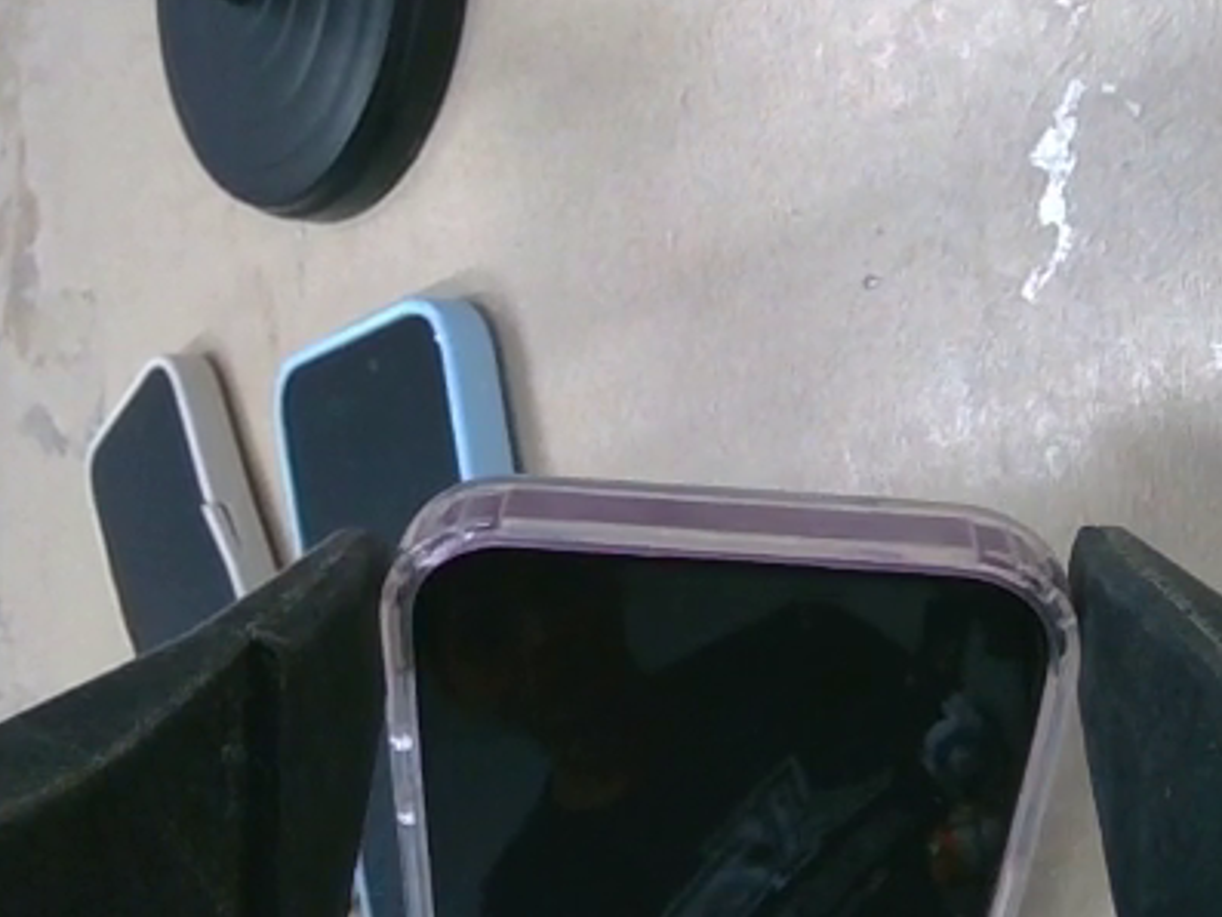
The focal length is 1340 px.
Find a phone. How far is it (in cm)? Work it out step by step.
Position in the image: (727, 684)
Endpoints: (400, 807), (1043, 812)
Size in pixels = sqrt((1043 - 400)**2 + (812 - 807)**2) = 643 px
Actual size ~ 7.6 cm
Depth = focal length * actual size / size in pixels = 1340 * 7.6 / 643 = 15.8 cm
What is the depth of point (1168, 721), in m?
0.11
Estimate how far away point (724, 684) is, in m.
0.15
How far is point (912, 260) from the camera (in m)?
0.20
